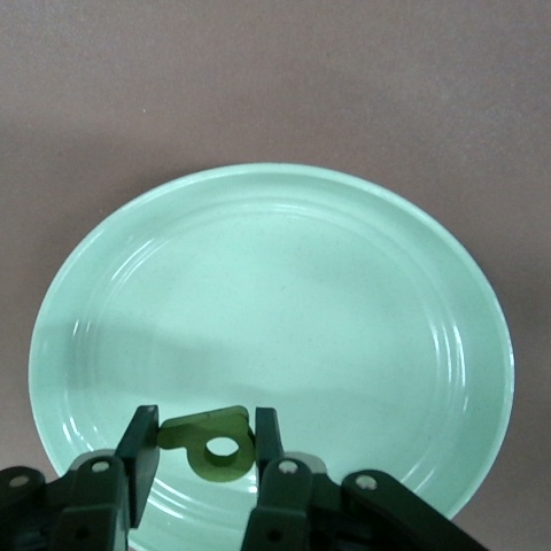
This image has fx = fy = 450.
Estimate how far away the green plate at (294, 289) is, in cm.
17.4
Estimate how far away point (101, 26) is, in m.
0.17
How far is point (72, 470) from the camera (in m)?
0.12
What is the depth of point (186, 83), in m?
0.17
